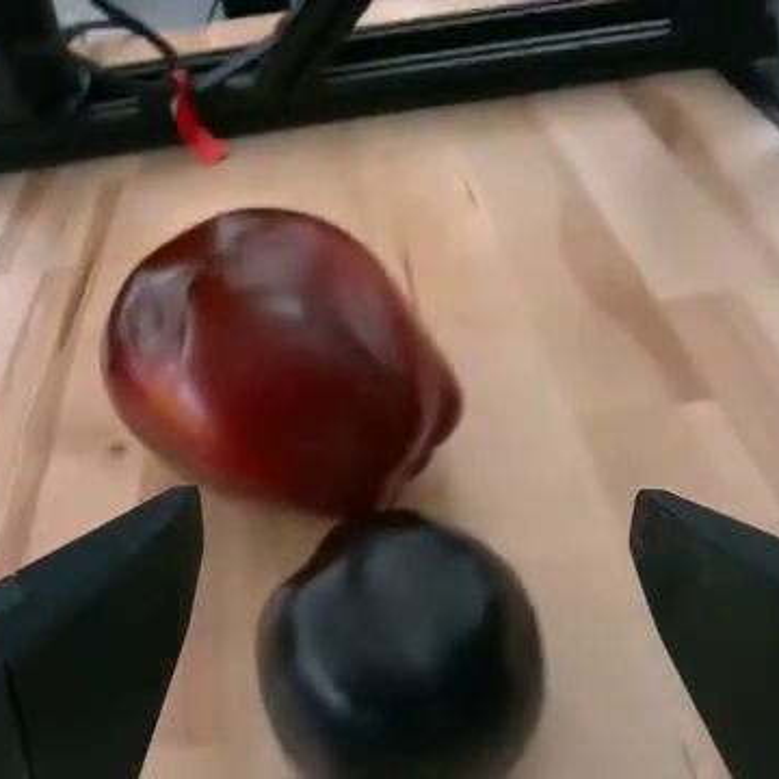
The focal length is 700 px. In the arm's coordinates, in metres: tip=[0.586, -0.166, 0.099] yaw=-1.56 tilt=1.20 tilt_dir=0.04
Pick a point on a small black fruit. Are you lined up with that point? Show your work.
Small black fruit: pixel (397, 645)
Spot straight below the gripper: (425, 620)
Offset right in the picture ≈ -0.005 m
Offset up in the picture ≈ -0.005 m
Picture right, in the arm's axes = (cos(yaw), sin(yaw)) = (cos(-1.56), sin(-1.56)) = (0.011, -1.000)
Picture up, in the arm's axes = (-sin(yaw), cos(yaw)) = (1.000, 0.011)
Move = offset right × picture right + offset up × picture up = -0.005 × (0.011, -1.000) + (-0.005) × (1.000, 0.011) = (-0.005, 0.005) m
Goal = tip + move = (0.586, -0.166) + (-0.005, 0.005) = (0.581, -0.161) m
Length of the move = √((-0.005)² + 0.005²) = 0.007 m
Lined up (within 0.02 m)? 0.007 < 0.02, so yes
